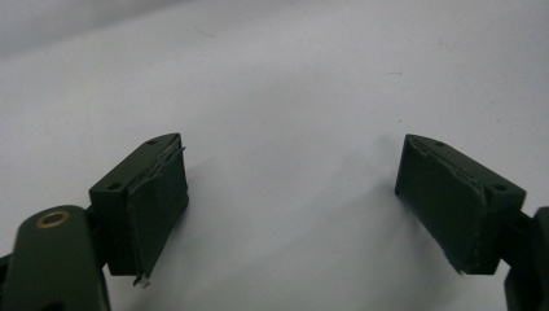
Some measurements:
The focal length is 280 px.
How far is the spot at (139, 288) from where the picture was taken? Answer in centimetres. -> 9.0 centimetres
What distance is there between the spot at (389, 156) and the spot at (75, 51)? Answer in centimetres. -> 15.5 centimetres
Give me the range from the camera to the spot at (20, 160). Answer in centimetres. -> 10.8 centimetres
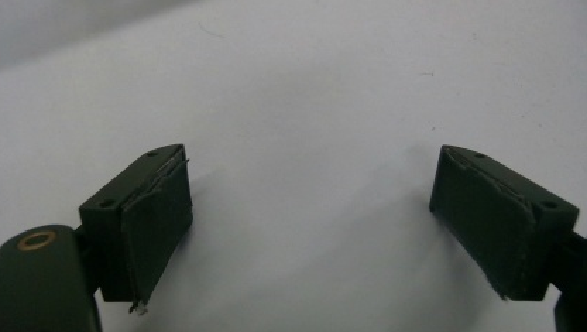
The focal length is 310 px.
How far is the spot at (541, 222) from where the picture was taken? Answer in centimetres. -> 5.9 centimetres
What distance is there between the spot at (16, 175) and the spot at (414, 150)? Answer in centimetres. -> 13.8 centimetres
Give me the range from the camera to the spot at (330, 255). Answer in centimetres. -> 9.5 centimetres
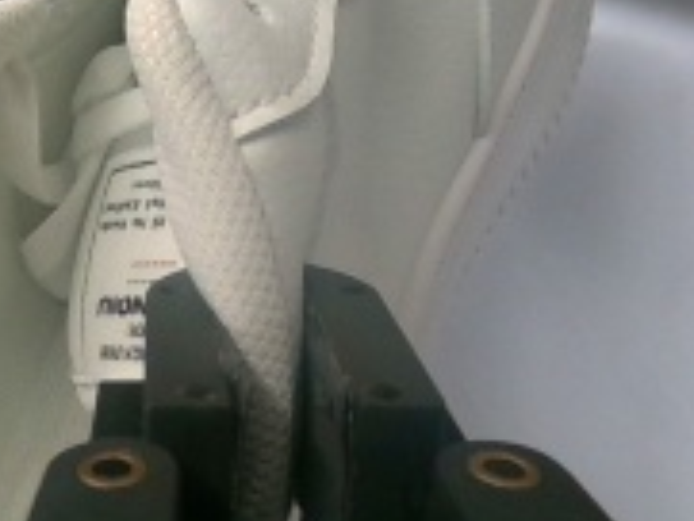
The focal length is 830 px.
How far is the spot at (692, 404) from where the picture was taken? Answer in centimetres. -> 22.7 centimetres
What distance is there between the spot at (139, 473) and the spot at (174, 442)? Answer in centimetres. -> 0.7 centimetres
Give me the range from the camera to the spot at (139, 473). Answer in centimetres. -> 6.8 centimetres
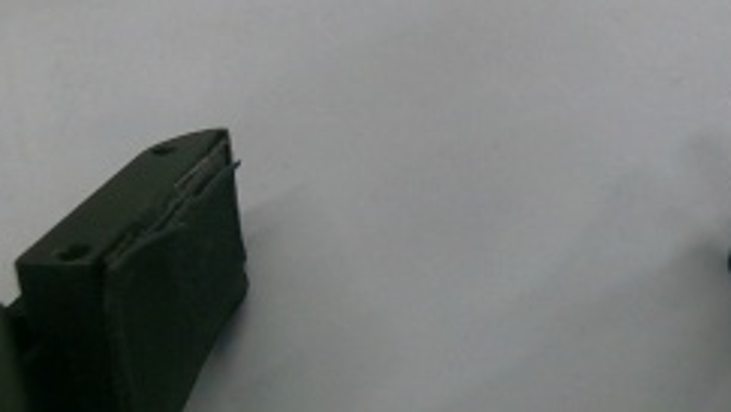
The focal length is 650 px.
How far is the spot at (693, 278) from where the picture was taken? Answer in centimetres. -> 10.0 centimetres
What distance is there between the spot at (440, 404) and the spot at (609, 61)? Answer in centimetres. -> 7.0 centimetres
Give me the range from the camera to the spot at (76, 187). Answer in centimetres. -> 11.7 centimetres
